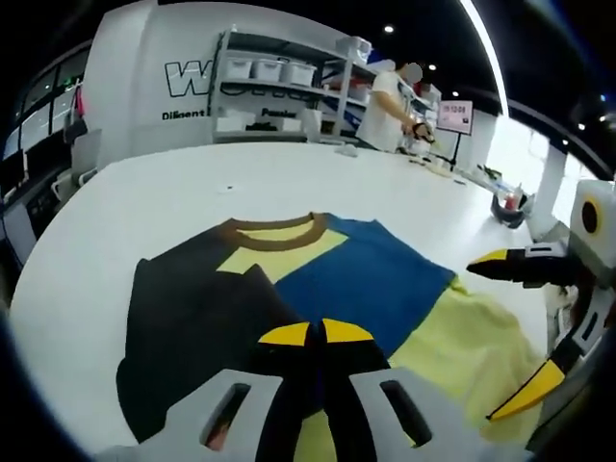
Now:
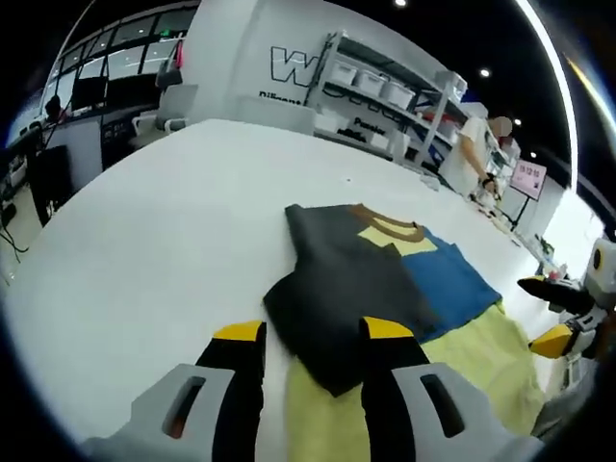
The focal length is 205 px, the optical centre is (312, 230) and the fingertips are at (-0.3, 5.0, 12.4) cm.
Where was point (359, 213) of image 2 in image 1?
[225, 234]
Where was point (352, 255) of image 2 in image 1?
[203, 304]
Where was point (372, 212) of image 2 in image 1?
[246, 223]
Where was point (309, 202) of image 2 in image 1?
[177, 238]
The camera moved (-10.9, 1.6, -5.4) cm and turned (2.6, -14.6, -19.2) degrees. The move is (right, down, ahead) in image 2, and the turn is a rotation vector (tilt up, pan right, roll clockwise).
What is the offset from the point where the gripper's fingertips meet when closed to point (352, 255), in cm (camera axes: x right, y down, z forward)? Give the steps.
In image 1: (203, 304)
Lens distortion: too large to triangulate
Estimated depth ≈ 20.5 cm
Right of the camera = (x - centre x) * depth / focal length = (352 - 312) * 20.5 / 205 = 4.0 cm
Down from the camera = (y - centre y) * depth / focal length = (255 - 230) * 20.5 / 205 = 2.5 cm
Offset = (right, down, depth) - fingertips = (4.0, 2.5, 20.5) - (-0.3, 5.0, 12.4) = (4.3, -2.5, 8.1) cm
Is that point where the fingertips would close? no
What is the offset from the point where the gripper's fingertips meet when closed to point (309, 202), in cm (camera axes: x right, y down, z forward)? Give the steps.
In image 1: (177, 238)
Lens distortion: too large to triangulate
Estimated depth ≈ 29.4 cm
Right of the camera = (x - centre x) * depth / focal length = (309 - 312) * 29.4 / 205 = -0.4 cm
Down from the camera = (y - centre y) * depth / focal length = (202 - 230) * 29.4 / 205 = -4.0 cm
Offset = (right, down, depth) - fingertips = (-0.4, -4.0, 29.4) - (-0.3, 5.0, 12.4) = (-0.1, -9.0, 17.0) cm
Is that point where the fingertips would close? no
